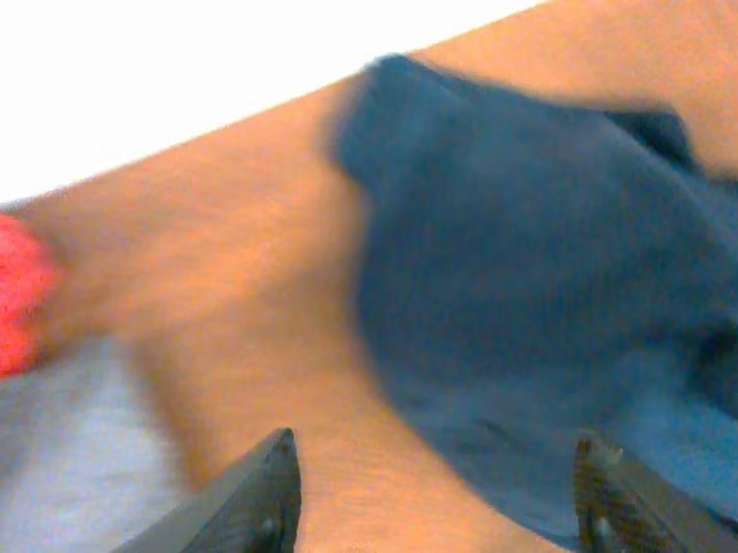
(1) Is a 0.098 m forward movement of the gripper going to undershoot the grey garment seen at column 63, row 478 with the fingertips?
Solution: Yep.
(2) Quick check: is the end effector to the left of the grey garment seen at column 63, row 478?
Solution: Nope.
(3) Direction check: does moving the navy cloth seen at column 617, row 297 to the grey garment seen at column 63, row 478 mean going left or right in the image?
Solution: Left.
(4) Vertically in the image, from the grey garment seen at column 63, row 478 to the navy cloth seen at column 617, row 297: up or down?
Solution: Up.
